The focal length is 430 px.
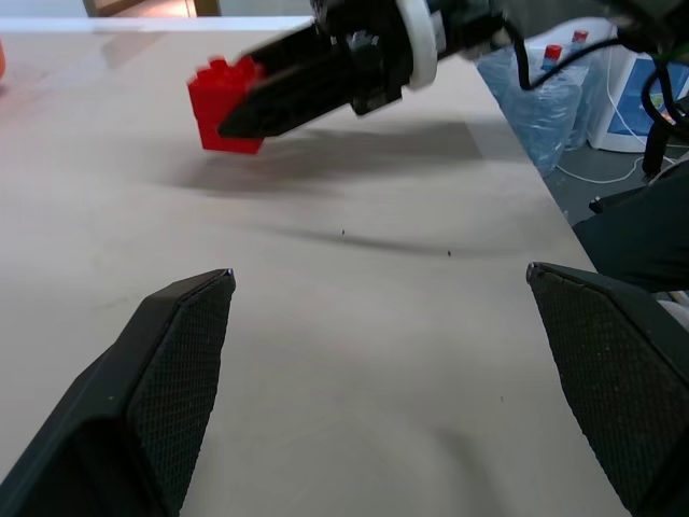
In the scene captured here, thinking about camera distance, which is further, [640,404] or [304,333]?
[304,333]

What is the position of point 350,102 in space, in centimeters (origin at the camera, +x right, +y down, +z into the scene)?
(0.3, -8.1, 21.8)

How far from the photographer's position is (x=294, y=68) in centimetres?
20.2

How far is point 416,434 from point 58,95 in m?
0.40

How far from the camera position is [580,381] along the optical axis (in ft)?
0.27

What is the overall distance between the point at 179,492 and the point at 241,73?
206 millimetres

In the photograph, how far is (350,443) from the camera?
4.96 inches

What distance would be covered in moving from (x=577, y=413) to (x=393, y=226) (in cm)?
13.4

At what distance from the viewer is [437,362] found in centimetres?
14.7

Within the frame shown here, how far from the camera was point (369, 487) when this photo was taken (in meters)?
0.12

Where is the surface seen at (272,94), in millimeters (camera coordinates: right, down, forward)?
(-35, -81, 207)

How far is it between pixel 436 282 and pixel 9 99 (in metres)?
0.39

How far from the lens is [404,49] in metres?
0.20

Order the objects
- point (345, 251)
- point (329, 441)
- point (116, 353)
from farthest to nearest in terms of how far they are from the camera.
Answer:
point (345, 251), point (329, 441), point (116, 353)

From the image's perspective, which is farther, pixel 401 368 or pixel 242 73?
pixel 242 73

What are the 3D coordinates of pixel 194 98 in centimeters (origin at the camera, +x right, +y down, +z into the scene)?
(-8.0, -8.6, 22.4)

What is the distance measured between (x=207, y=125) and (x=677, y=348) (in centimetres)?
23.0

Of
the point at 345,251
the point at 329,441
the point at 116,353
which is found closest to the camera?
the point at 116,353

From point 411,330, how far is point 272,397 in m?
0.06

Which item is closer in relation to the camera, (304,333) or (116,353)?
(116,353)

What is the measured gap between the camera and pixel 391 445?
0.412 feet

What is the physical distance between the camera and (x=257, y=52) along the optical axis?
239 millimetres

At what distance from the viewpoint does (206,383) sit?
8.3 centimetres
